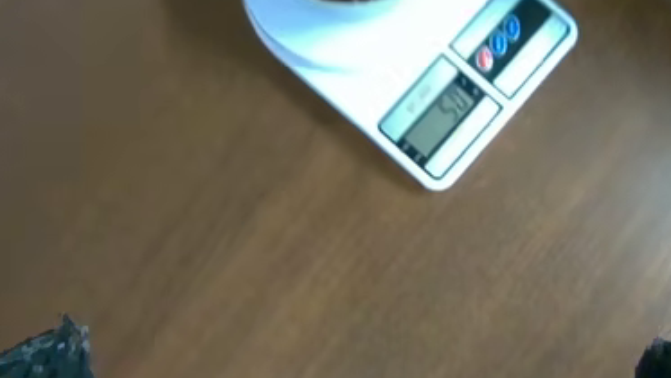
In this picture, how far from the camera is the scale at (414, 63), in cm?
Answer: 38.5 centimeters.
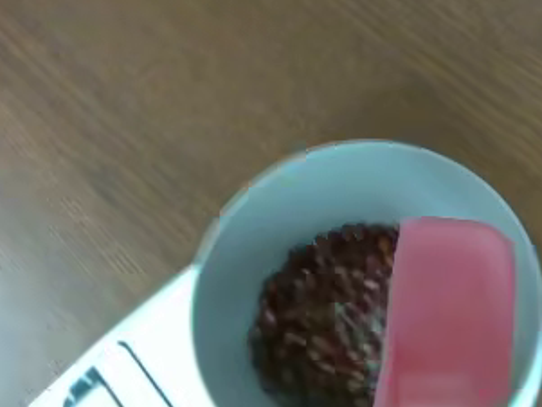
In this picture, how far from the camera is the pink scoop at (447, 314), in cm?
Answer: 9.9 centimeters.
